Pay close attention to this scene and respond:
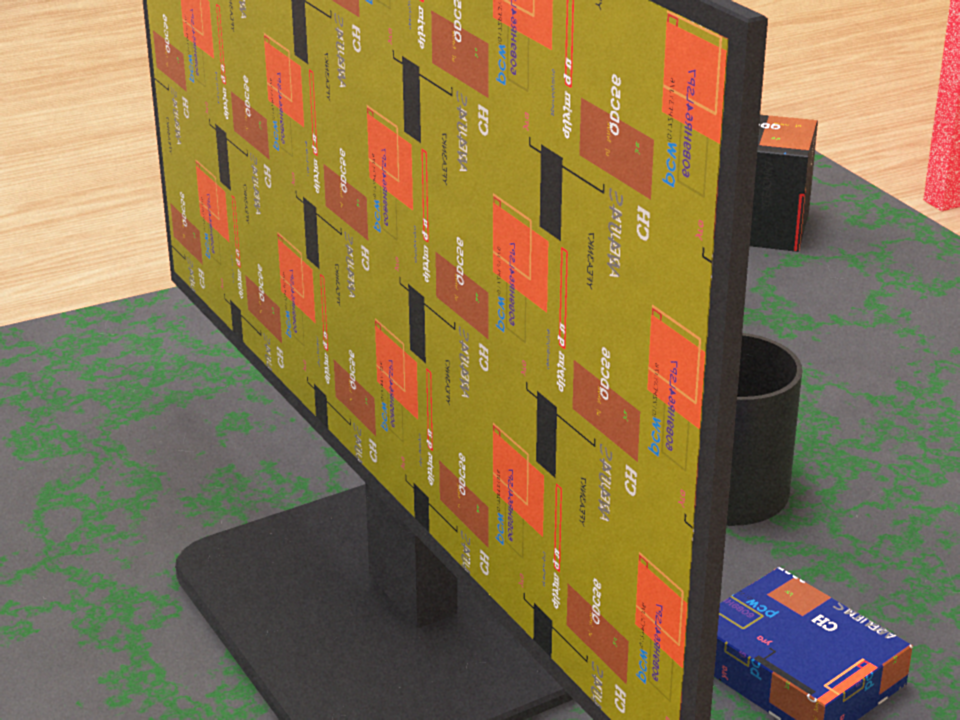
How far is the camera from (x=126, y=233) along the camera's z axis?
9.252ft

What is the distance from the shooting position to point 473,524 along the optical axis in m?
0.824

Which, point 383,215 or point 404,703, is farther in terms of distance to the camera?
point 404,703

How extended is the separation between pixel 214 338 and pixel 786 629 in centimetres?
49.5

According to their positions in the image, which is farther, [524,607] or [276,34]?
[276,34]

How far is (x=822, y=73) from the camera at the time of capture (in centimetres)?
341.0

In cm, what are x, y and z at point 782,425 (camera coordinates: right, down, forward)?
(17.4, 3.8, 101.8)

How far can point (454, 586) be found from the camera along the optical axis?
0.946m

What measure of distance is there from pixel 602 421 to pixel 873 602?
35.1cm

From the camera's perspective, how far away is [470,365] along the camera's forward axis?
782 mm

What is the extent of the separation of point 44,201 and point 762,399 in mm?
2134

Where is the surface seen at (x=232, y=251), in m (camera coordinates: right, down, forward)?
(-0.141, -0.062, 1.011)

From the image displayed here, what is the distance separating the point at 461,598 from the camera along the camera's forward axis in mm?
968

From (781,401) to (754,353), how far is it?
0.209 feet

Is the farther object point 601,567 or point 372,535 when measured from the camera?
point 372,535

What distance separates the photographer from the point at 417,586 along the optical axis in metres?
0.932

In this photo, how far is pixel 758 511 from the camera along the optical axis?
104.1 centimetres
